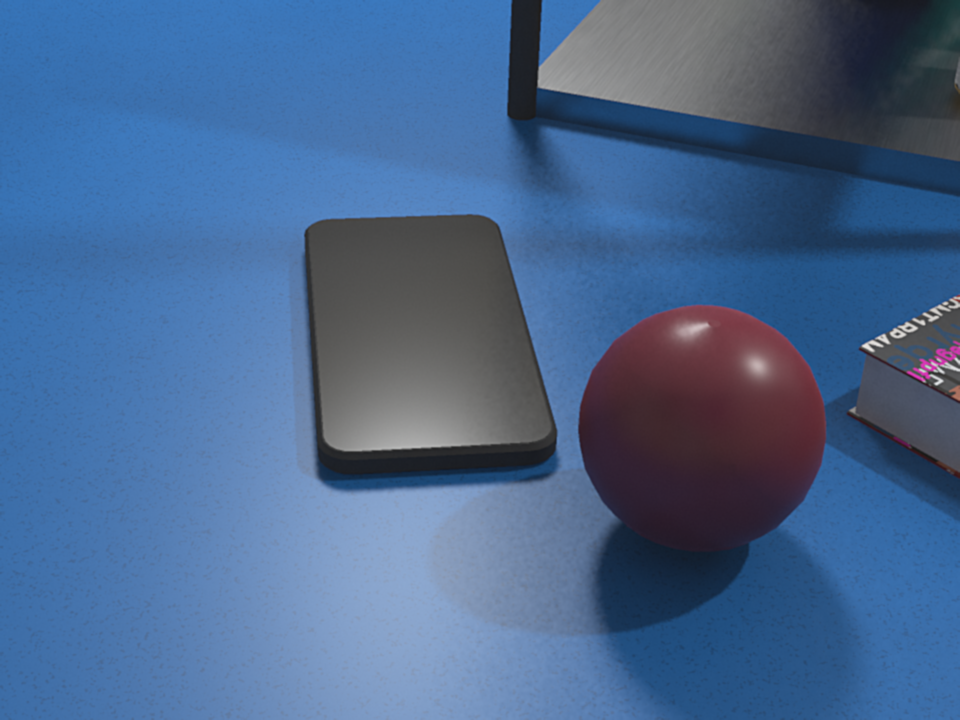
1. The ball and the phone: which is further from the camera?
the phone
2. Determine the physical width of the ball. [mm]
approx. 65 mm
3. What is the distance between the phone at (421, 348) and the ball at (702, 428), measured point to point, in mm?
approx. 134 mm
